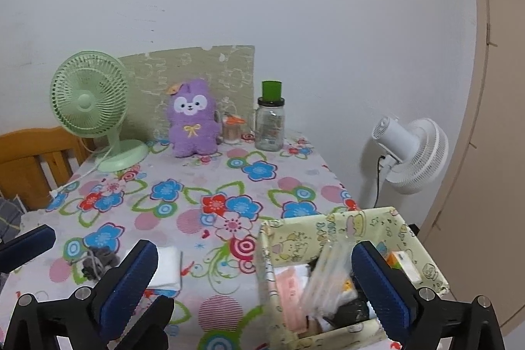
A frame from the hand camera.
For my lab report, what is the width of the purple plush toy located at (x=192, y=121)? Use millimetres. 127 mm
